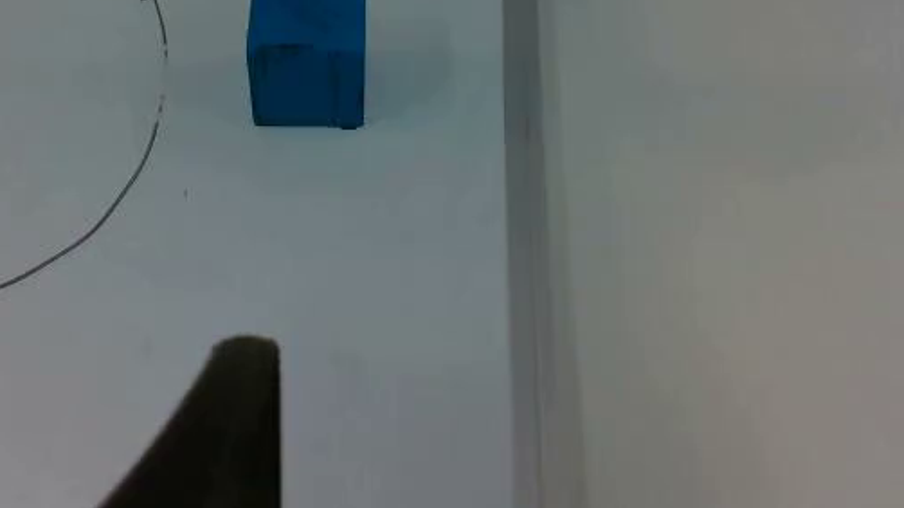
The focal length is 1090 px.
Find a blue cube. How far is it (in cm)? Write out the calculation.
Location: (307, 49)
Endpoints: (247, 47), (366, 47)
Apparent size = 366 − 247 = 119 px
True size ≈ 4.9 cm
Depth = focal length × true size ÷ apparent size = 1090 × 4.9 ÷ 119 = 44.9 cm
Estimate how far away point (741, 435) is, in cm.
38.8
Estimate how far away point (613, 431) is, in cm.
39.0
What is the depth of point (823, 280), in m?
0.428
